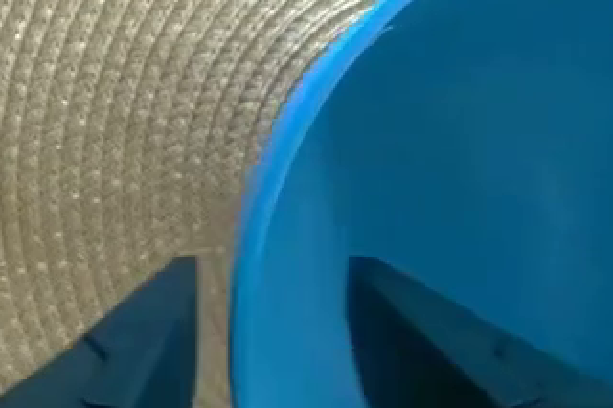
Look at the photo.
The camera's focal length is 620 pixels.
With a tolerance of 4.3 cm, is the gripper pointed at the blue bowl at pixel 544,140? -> Nope
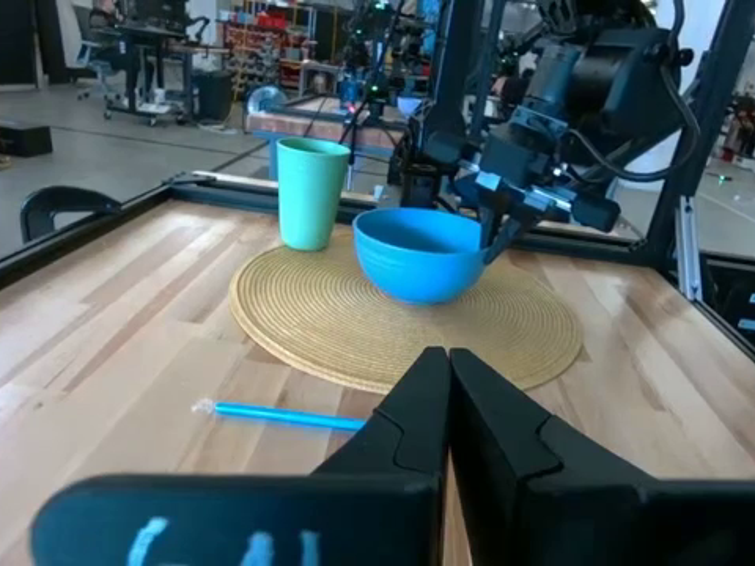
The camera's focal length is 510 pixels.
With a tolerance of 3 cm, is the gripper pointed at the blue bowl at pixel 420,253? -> Nope
